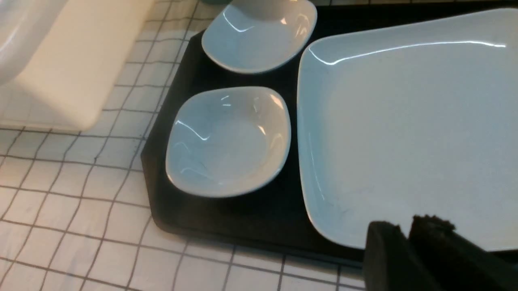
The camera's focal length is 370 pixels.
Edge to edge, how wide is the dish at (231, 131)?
About 12.7 cm.
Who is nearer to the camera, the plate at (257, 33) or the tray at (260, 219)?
The tray.
